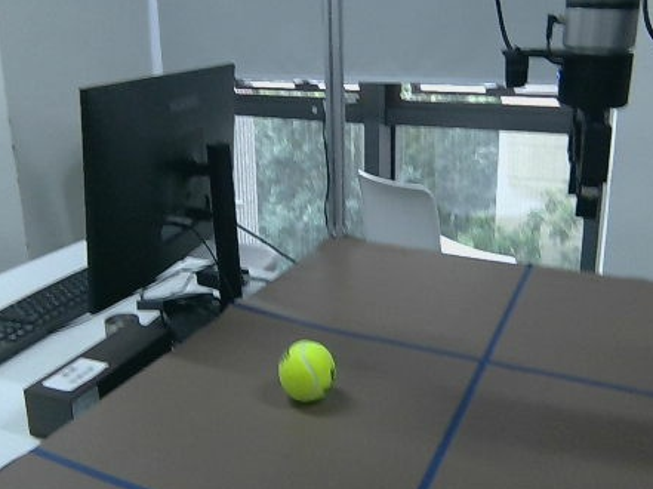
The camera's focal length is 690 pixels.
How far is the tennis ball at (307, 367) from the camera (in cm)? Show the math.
True size ~ 6.9 cm
Endpoints: (307, 340), (307, 402)
Apparent size = 402 - 340 = 62 px
Depth = focal length * true size / apparent size = 690 * 6.9 / 62 = 76.8 cm
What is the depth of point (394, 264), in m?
1.17
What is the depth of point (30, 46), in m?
1.90
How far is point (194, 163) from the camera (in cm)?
124.2
